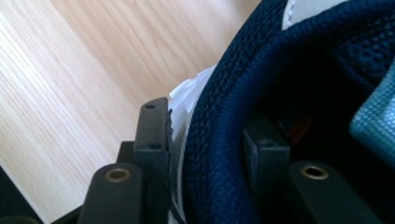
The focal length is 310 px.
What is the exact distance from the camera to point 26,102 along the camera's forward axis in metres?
0.18

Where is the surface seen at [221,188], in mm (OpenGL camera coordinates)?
(6, -18, -76)

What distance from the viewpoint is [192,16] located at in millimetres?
189

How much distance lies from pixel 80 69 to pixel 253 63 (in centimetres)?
13.4

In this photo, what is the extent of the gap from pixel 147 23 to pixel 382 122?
14.4cm

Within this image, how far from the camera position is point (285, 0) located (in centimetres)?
7.8

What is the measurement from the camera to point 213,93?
8.2 centimetres

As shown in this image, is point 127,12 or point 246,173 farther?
point 127,12

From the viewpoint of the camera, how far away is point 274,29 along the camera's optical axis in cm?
7.6

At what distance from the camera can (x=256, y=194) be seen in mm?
79

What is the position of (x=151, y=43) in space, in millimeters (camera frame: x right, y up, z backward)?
(-28, 41, -186)

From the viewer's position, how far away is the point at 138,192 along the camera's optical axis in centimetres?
6.4

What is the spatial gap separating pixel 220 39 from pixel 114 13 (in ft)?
0.22

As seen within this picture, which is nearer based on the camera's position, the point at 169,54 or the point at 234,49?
the point at 234,49

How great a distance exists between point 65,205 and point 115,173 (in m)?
0.13

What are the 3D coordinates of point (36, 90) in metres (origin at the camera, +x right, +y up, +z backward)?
(-0.096, 0.013, -0.178)

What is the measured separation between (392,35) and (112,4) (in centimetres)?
15.1

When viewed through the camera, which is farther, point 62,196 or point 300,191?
point 62,196

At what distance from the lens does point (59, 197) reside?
0.18 meters

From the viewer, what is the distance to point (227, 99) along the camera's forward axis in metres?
0.08

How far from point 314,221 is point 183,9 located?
157 mm
